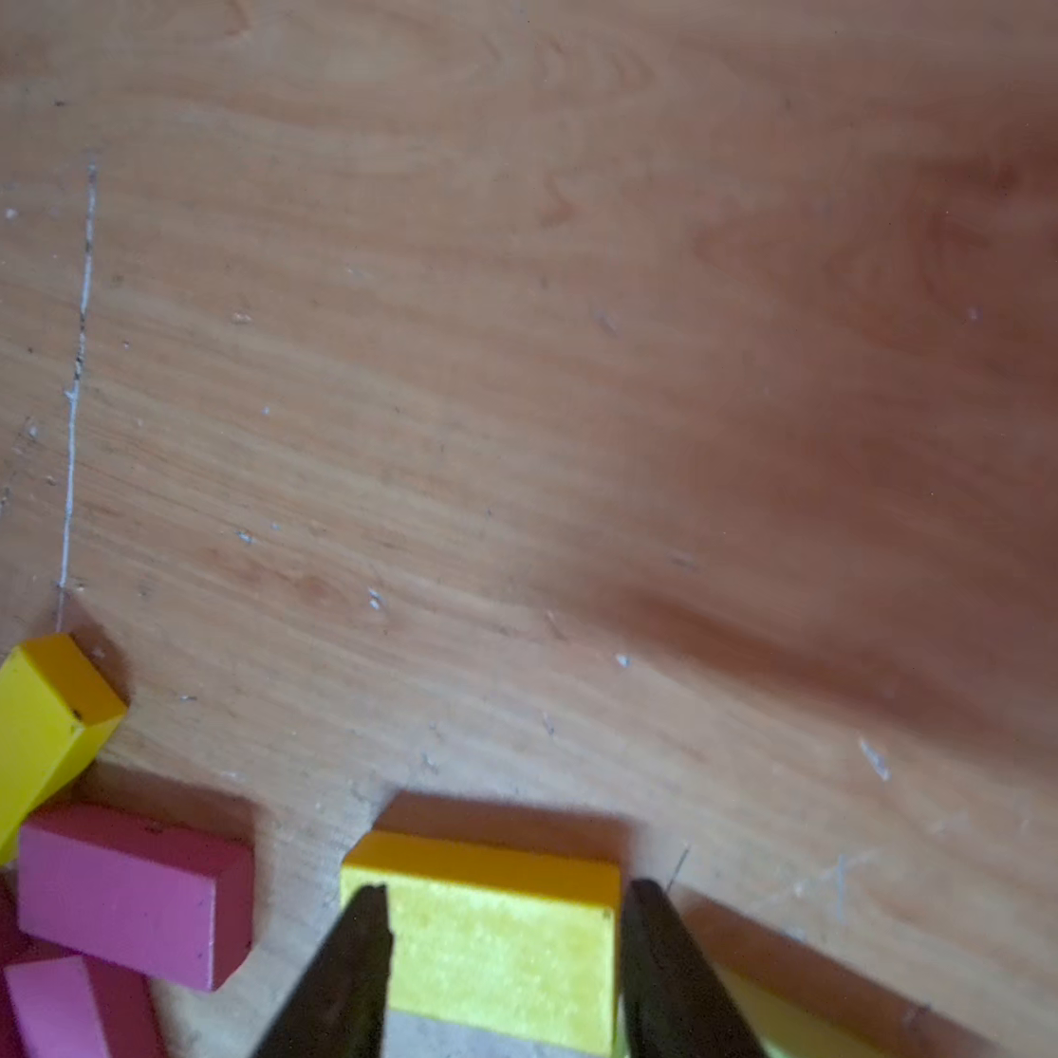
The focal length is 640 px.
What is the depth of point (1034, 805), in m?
0.118
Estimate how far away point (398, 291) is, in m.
0.146
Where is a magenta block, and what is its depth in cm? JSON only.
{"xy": [139, 891], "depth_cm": 16.1}
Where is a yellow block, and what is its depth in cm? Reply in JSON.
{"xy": [37, 729], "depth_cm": 16.6}
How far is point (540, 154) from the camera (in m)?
0.135
